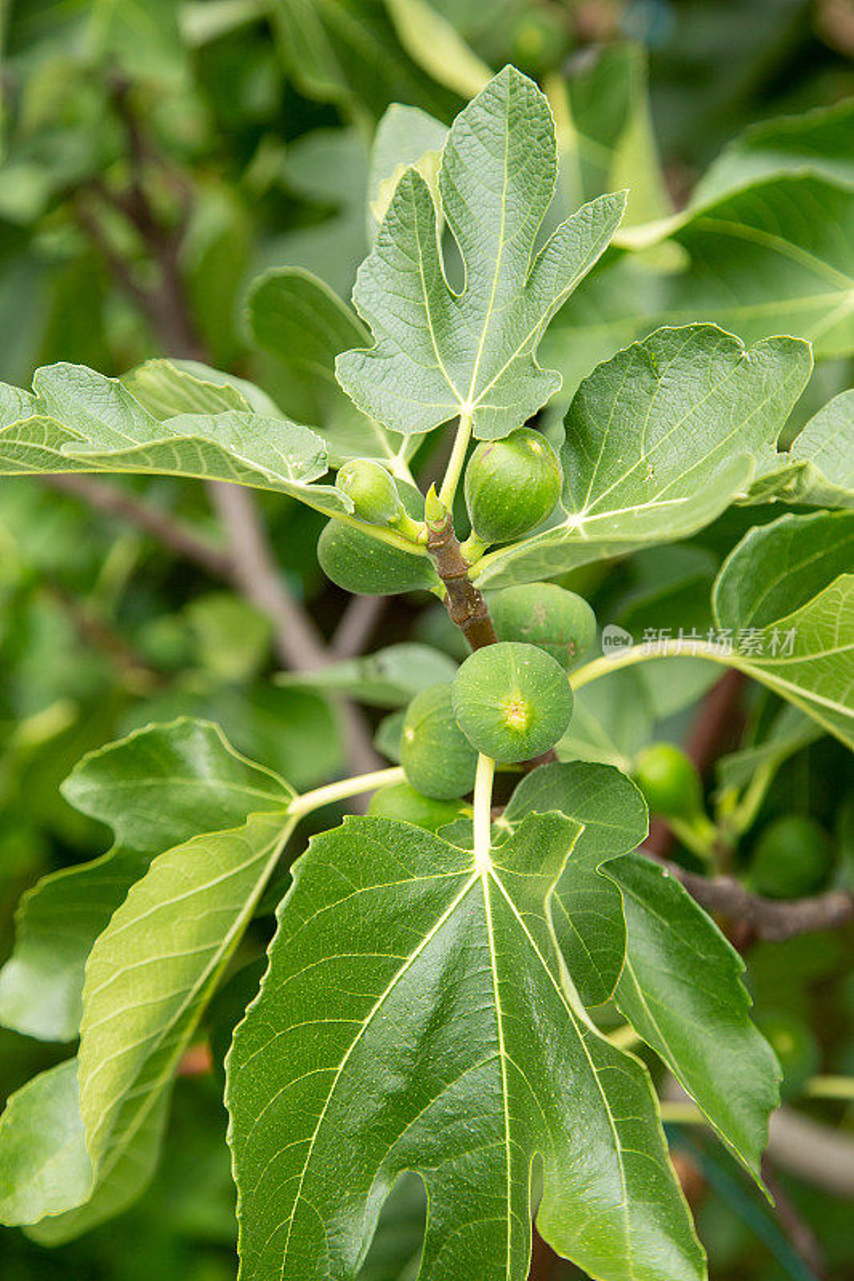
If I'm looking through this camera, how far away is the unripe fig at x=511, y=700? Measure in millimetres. 453 millimetres.
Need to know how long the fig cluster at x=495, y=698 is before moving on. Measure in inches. 3 inches.
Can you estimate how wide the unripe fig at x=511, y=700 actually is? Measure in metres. 0.03 metres.
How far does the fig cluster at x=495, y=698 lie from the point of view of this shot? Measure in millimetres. 453 millimetres.
